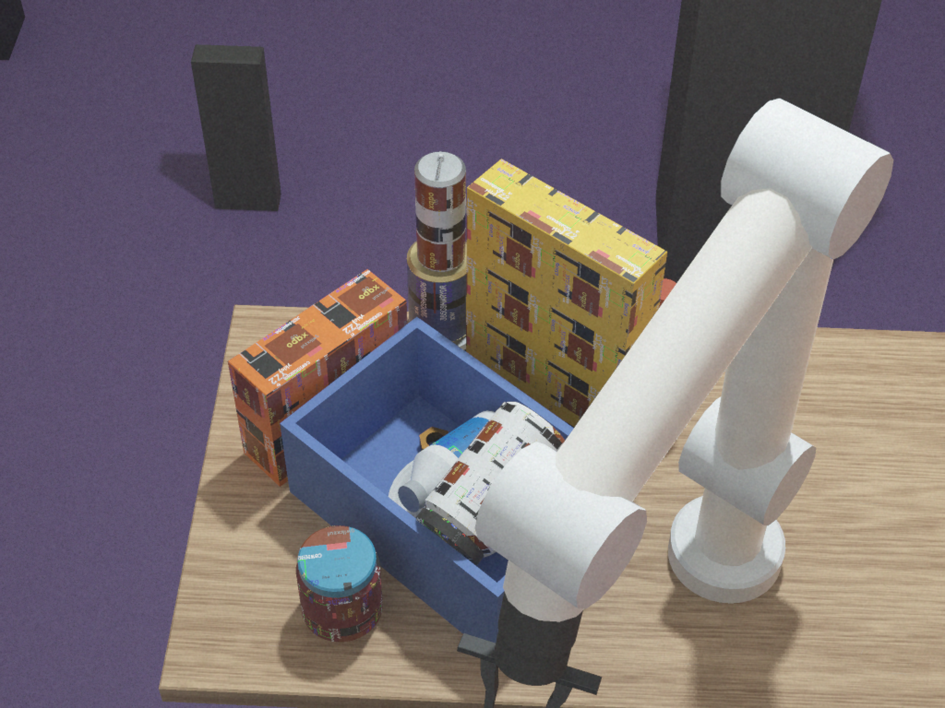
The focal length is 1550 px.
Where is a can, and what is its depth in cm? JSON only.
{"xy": [440, 212], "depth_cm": 161.4}
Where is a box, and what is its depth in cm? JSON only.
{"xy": [308, 361], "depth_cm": 158.8}
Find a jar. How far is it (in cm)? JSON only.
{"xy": [339, 584], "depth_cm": 148.7}
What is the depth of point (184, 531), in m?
2.659
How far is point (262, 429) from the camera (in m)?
1.620
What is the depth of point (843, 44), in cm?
256.6
